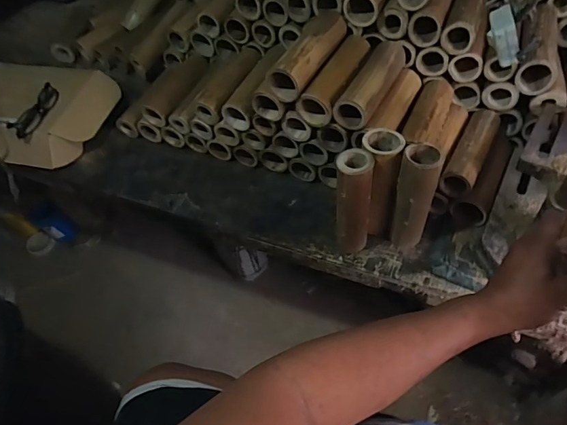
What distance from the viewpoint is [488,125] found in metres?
0.68

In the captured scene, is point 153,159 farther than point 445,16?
Yes

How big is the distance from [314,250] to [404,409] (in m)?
0.53

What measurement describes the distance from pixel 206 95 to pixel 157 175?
19.7 centimetres

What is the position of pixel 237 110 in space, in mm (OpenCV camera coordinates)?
(-76, -171, 710)

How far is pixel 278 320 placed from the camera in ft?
3.79

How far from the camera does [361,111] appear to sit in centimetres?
60.1

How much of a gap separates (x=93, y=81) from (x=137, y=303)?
0.76 m

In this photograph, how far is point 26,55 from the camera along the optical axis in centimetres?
115.8

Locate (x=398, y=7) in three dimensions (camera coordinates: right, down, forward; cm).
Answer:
(18.3, -32.1, 65.9)

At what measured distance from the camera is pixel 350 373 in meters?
0.37

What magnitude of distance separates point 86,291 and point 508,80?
1353 millimetres

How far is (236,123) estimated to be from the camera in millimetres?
751

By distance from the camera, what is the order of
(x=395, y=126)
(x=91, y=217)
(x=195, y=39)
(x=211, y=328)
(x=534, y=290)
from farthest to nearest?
(x=91, y=217) → (x=211, y=328) → (x=195, y=39) → (x=395, y=126) → (x=534, y=290)

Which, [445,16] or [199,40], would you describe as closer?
[445,16]

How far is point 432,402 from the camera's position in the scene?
3.233ft

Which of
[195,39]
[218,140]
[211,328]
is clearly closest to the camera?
[218,140]

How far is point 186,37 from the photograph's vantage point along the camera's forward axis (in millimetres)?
881

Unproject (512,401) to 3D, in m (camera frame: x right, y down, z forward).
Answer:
(0.553, 0.457, 0.960)

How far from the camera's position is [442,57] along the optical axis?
677 mm

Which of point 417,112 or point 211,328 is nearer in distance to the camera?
point 417,112

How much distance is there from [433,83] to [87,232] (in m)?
1.22

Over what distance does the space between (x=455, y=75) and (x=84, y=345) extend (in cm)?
128.4
